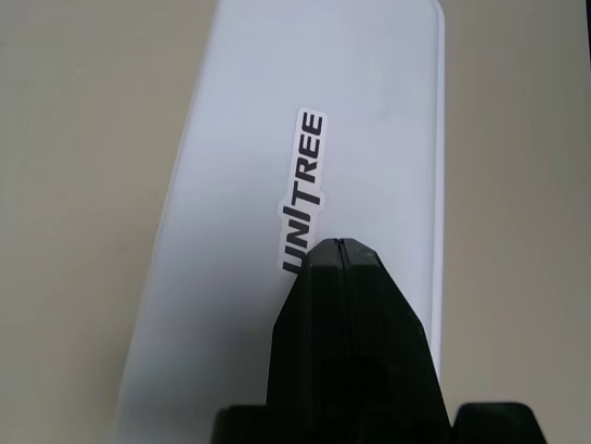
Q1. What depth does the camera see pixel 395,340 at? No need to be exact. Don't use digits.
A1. Eight centimetres.

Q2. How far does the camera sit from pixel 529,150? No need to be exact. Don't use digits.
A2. Sixteen centimetres.

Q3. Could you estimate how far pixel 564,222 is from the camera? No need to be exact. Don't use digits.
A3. Fifteen centimetres.

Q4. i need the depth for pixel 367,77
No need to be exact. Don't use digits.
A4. Sixteen centimetres.

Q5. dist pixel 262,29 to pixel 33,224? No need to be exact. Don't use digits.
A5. Eleven centimetres.

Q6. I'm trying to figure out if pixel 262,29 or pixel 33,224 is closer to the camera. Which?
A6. Pixel 33,224.

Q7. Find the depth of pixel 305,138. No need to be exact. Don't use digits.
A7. Fourteen centimetres.

